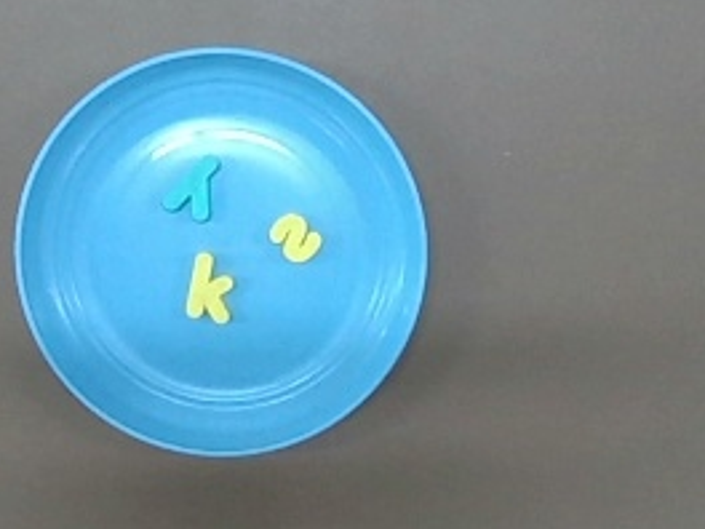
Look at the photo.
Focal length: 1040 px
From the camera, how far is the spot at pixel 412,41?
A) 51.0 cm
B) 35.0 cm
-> A
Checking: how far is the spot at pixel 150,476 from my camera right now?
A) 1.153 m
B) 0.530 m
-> B
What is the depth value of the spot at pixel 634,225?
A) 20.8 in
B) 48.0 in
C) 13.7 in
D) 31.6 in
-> A
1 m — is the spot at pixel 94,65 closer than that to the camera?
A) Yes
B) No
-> A
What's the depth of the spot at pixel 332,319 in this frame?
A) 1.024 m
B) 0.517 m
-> B
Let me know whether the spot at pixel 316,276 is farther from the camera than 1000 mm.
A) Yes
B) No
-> B
